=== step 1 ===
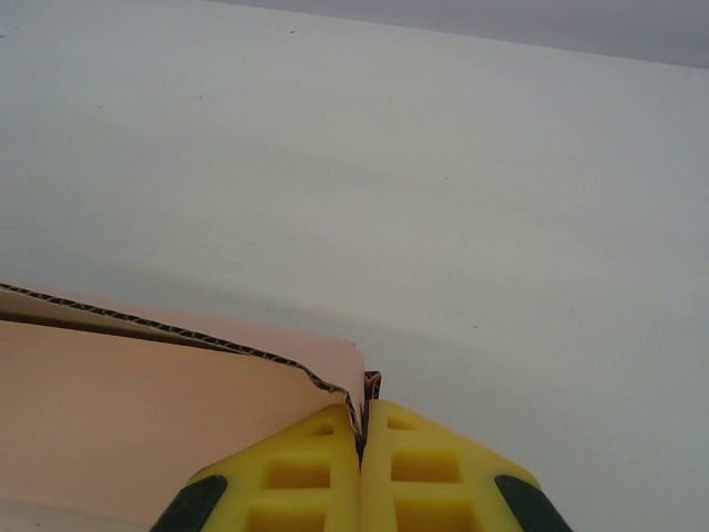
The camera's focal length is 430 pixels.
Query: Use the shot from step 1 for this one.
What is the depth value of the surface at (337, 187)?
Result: 0.307 m
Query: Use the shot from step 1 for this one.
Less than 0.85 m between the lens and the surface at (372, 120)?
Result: yes
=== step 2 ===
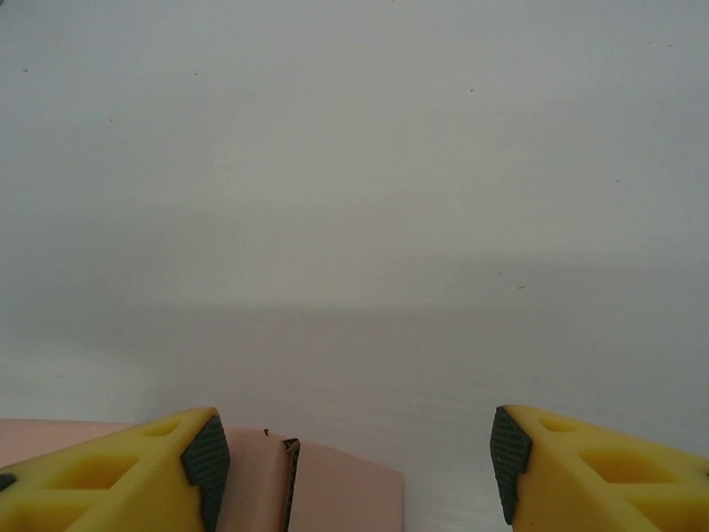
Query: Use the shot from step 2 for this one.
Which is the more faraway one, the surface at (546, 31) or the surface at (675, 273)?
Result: the surface at (546, 31)
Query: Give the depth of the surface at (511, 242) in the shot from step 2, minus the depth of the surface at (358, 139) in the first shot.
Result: -0.142 m
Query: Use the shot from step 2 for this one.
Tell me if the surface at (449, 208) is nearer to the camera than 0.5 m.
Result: yes
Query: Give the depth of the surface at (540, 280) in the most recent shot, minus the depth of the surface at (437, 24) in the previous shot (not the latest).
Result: -0.280 m
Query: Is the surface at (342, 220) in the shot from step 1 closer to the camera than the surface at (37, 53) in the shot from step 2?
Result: yes
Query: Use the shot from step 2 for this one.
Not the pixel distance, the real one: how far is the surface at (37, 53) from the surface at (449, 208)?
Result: 0.495 m
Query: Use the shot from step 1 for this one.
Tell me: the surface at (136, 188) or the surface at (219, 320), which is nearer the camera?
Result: the surface at (219, 320)
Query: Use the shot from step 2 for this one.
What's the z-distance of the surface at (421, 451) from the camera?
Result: 0.176 m
